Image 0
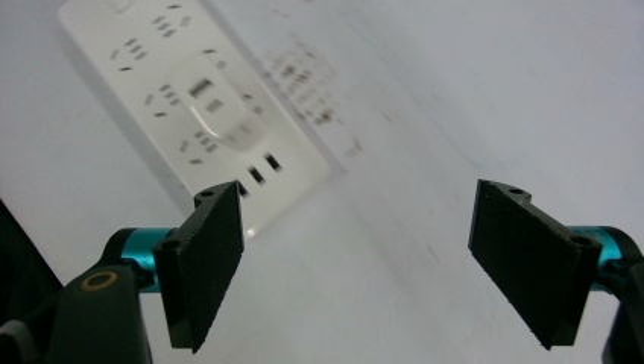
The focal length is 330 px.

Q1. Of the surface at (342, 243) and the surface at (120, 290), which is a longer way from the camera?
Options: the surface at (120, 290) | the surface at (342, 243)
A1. the surface at (342, 243)

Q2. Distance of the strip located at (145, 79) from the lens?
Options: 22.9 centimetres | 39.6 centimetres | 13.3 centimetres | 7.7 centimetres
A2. 22.9 centimetres

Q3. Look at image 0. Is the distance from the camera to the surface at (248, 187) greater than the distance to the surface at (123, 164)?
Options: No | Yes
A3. No

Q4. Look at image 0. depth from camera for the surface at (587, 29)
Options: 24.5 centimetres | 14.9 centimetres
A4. 24.5 centimetres

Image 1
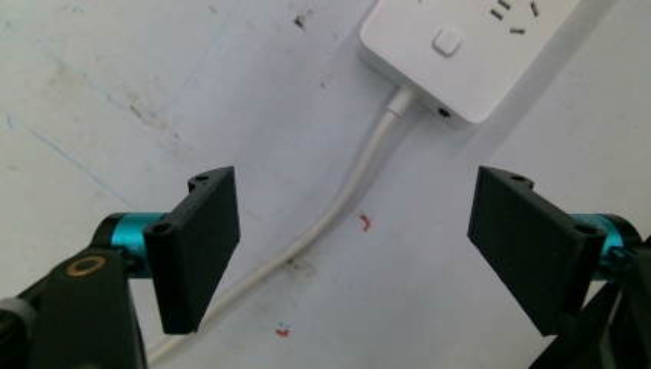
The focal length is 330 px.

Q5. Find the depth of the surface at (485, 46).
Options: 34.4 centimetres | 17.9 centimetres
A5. 17.9 centimetres

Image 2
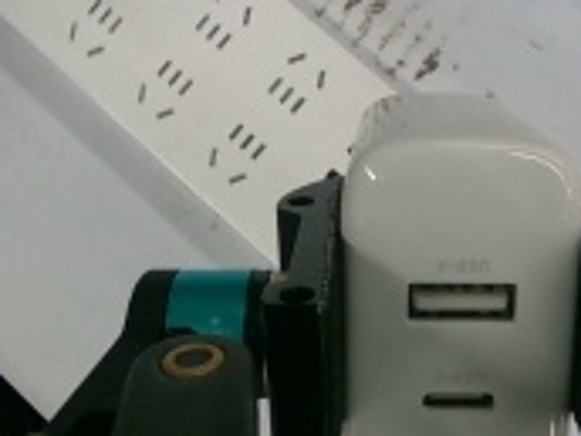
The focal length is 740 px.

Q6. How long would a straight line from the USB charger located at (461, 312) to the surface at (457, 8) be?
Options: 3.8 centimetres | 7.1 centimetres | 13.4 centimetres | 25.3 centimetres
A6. 25.3 centimetres

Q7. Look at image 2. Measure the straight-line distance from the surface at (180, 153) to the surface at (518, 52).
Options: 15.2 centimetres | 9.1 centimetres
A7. 15.2 centimetres

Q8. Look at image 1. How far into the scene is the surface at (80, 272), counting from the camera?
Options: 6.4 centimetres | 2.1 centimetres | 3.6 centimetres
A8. 6.4 centimetres

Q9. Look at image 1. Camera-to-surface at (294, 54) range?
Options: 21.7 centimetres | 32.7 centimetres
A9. 21.7 centimetres

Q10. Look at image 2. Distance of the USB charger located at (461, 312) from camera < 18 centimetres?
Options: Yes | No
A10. Yes

